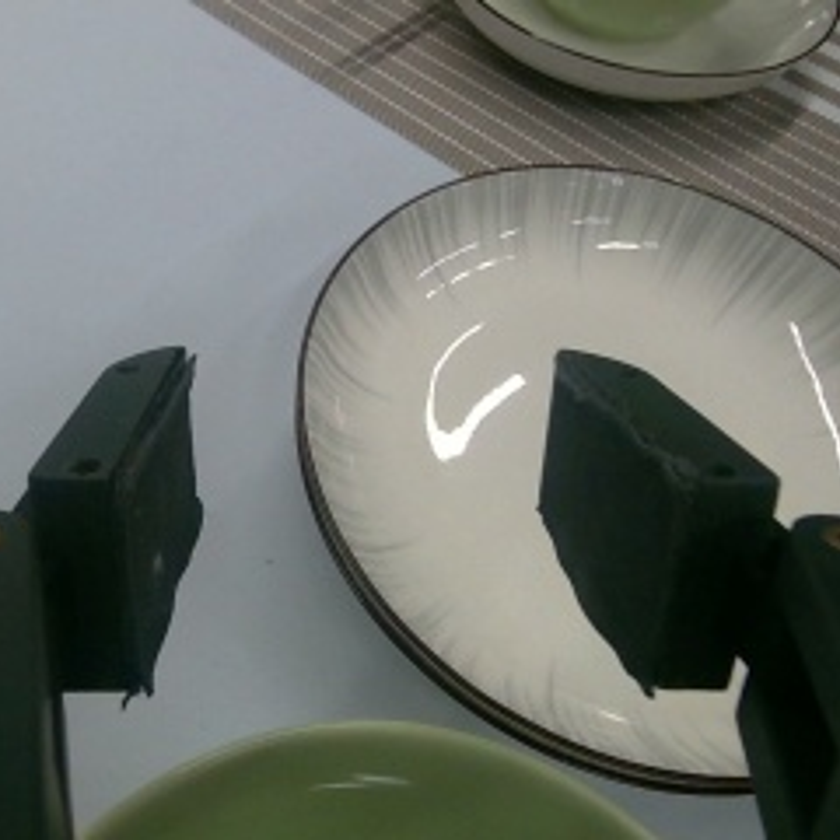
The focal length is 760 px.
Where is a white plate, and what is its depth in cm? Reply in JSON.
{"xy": [757, 36], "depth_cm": 33.5}
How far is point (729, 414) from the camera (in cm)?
23.5
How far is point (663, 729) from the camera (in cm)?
17.6
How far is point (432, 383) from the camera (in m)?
0.230
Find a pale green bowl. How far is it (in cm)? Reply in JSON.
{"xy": [334, 778], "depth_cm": 12.3}
